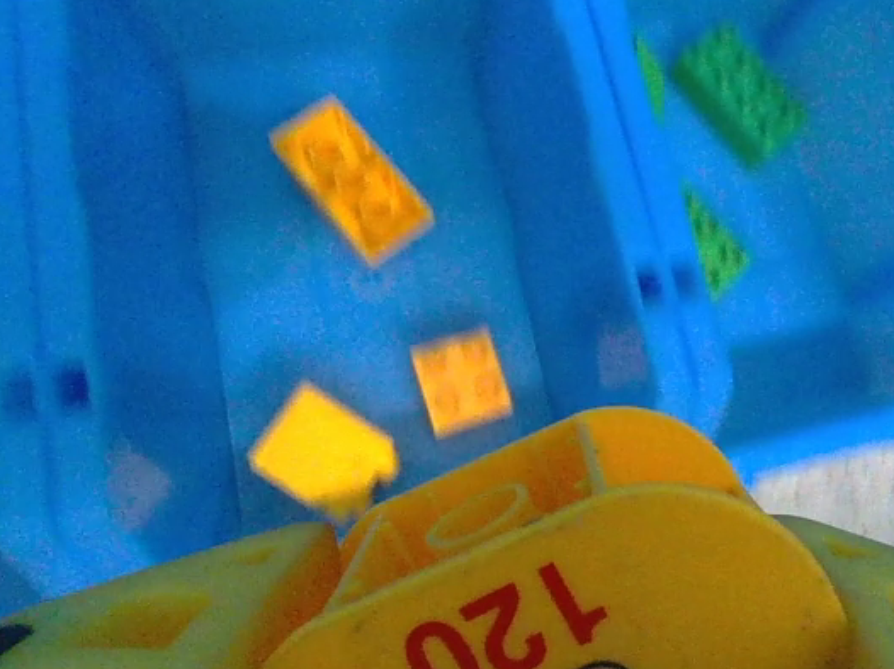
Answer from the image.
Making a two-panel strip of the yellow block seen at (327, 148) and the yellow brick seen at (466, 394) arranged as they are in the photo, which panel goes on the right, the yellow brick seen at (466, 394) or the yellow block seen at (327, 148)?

the yellow brick

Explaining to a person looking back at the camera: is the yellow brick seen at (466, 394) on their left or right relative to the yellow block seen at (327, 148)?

left

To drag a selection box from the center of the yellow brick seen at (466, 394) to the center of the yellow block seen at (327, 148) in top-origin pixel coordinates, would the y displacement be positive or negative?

negative

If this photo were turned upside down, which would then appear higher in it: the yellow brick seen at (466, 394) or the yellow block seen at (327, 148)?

the yellow brick

